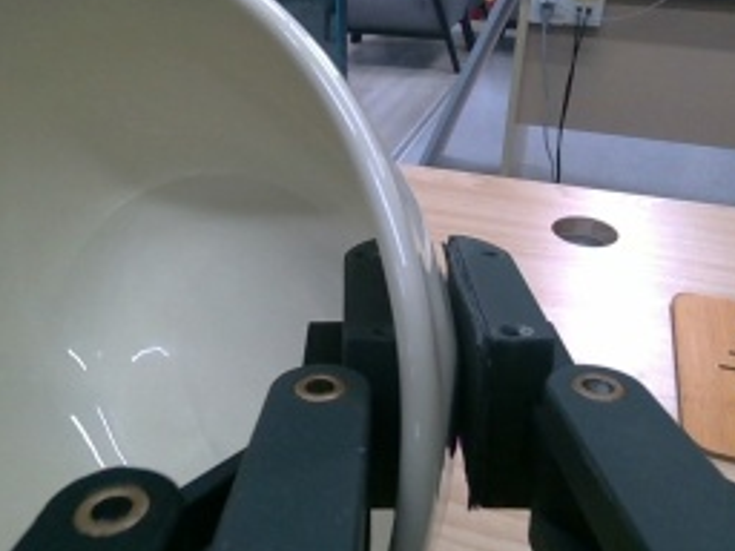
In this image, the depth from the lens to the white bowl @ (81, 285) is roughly 17.6 centimeters.
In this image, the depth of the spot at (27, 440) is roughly 16.6 centimeters.
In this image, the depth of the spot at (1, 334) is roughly 17.0 centimeters.
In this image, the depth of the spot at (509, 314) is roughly 7.9 centimeters.
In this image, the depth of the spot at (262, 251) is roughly 16.6 centimeters.
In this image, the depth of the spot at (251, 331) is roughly 16.7 centimeters.
